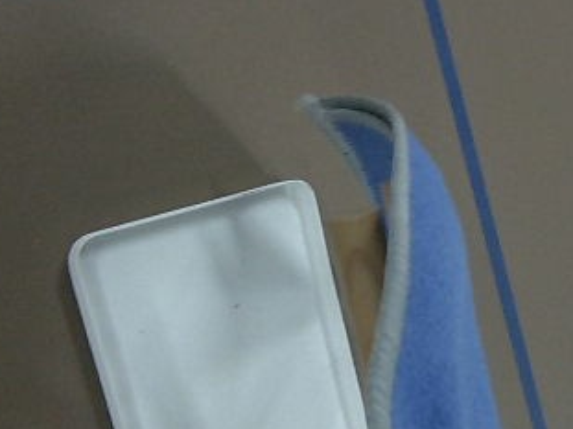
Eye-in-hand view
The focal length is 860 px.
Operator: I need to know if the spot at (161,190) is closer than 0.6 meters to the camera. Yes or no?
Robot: Yes.
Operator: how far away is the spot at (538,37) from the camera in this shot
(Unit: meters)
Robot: 0.462 meters.
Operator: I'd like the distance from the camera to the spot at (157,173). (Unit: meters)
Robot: 0.337 meters.
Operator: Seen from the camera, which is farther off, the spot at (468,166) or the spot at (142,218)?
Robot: The spot at (468,166).
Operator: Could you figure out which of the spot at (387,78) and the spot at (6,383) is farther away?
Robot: The spot at (387,78).
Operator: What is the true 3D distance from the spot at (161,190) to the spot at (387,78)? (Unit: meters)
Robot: 0.126 meters.
